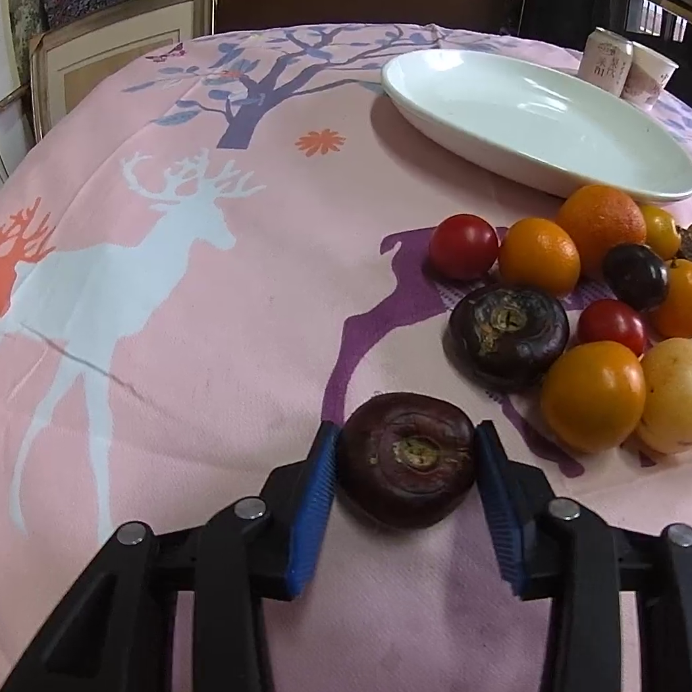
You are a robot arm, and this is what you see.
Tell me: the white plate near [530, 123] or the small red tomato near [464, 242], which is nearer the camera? small red tomato
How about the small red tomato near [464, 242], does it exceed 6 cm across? no
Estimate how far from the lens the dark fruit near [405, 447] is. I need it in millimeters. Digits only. 107
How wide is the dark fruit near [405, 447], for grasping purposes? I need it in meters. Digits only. 0.037
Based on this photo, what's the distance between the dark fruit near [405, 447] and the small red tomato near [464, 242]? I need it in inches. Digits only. 3.5
